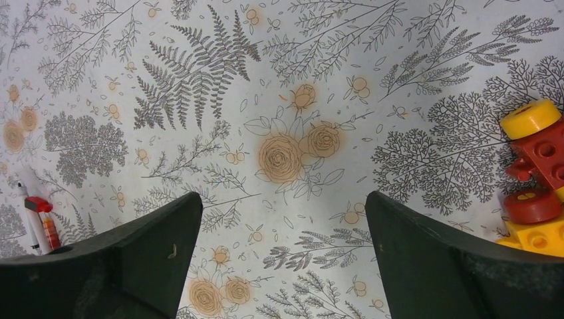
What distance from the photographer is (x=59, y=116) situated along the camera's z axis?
1.096 ft

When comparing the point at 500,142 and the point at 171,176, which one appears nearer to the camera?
the point at 500,142

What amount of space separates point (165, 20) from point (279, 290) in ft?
0.906

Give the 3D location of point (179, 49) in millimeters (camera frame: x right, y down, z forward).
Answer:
(-98, -106, 268)

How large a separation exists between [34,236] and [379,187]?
440 mm

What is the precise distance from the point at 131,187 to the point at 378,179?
0.256 m

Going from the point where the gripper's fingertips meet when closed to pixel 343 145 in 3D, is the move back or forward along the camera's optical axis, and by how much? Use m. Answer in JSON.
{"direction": "forward", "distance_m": 0.081}

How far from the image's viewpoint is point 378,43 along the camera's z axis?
0.212 m

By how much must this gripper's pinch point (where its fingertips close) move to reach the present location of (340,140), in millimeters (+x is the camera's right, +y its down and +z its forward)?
(45, -36, 82)

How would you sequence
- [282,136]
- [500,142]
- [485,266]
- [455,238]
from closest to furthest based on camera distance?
[485,266] → [455,238] → [500,142] → [282,136]

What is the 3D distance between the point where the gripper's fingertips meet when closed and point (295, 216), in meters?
0.108

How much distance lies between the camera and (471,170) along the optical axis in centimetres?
20.3

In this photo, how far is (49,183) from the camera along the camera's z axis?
1.167 feet

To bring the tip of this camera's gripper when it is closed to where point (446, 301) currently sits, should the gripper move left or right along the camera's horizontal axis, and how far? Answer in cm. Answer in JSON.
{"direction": "right", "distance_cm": 4.4}

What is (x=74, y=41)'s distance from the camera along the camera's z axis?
1.021 ft

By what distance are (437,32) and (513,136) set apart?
0.085 m

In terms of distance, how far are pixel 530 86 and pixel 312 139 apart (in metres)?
0.150

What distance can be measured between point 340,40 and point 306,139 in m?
0.082

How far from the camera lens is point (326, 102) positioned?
230mm

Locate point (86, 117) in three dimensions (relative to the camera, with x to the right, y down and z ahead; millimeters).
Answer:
(-222, -51, 320)

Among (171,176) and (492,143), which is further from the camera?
(171,176)

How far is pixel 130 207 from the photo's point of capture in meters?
0.316

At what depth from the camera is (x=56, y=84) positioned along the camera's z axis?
32.9 cm

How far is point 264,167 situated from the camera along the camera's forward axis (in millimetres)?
256

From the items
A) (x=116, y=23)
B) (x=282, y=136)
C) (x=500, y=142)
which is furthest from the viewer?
(x=116, y=23)

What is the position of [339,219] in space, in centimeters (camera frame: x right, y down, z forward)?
(4.6, 4.7, 24.0)

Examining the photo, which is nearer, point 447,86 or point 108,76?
point 447,86
